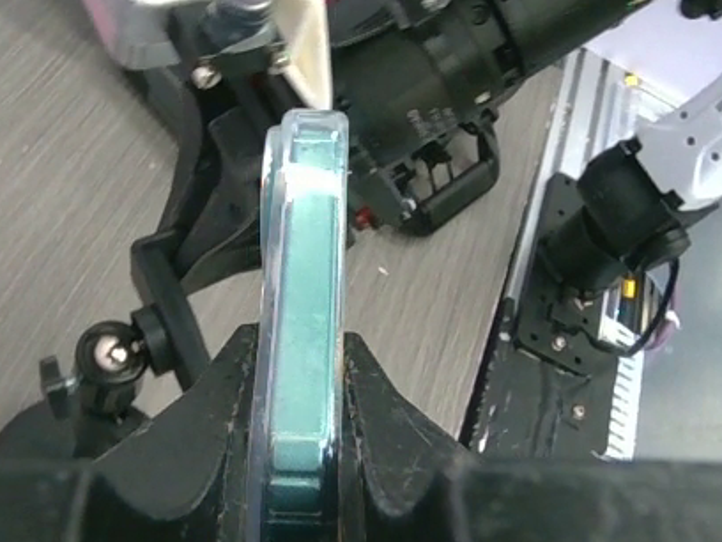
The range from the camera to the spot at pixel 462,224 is 66 cm.
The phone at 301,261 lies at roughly 10 cm from the camera.
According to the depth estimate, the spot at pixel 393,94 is 24 cm from the camera.
